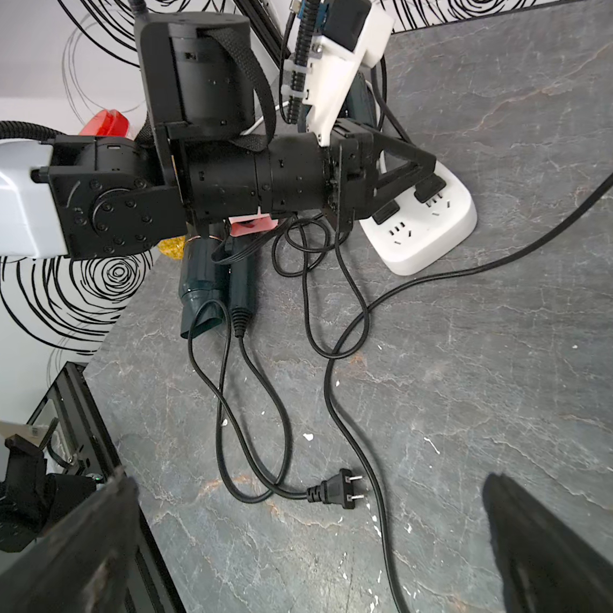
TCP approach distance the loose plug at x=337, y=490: 13.2 cm
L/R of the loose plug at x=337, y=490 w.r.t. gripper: right
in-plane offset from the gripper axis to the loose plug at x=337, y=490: right 1.9 cm / down 18.0 cm
